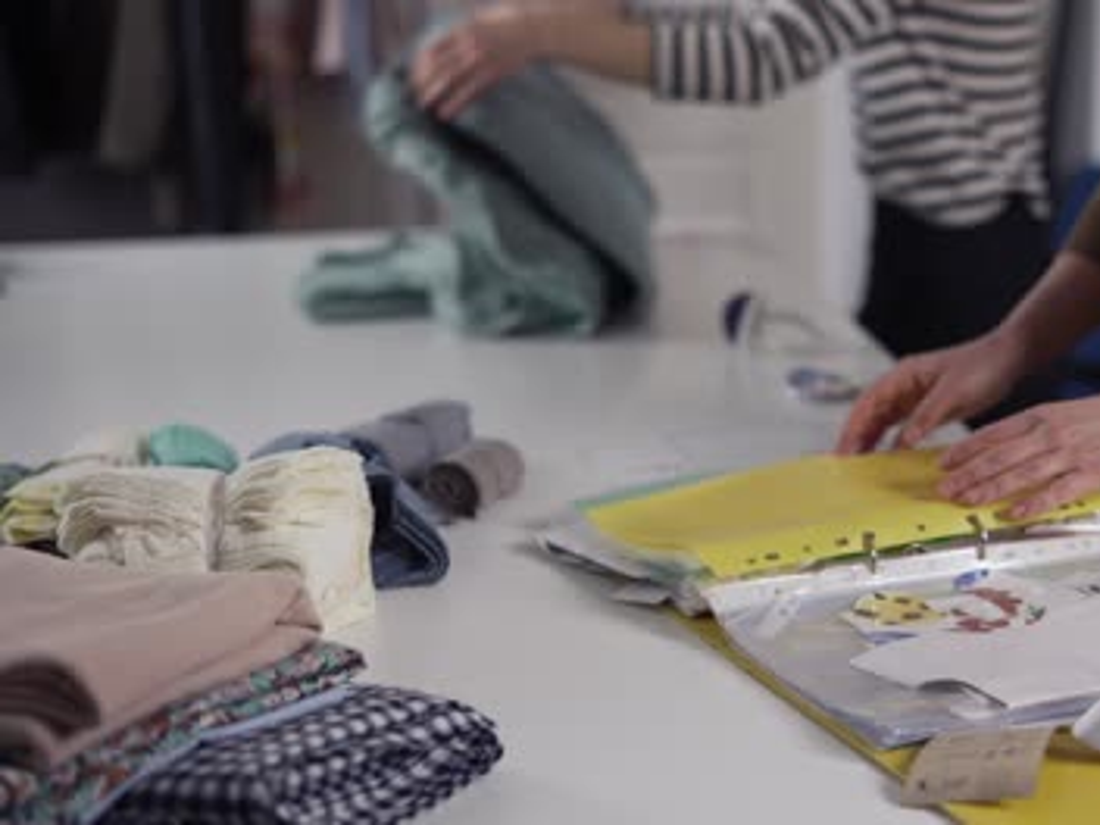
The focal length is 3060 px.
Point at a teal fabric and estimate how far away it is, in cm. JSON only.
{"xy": [501, 217], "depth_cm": 280.9}
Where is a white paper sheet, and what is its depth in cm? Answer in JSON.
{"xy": [1060, 651], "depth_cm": 181.7}
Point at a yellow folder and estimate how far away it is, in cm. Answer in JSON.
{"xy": [807, 514], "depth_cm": 202.6}
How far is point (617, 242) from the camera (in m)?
2.840
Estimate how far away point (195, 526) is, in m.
1.893
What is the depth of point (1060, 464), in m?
1.961
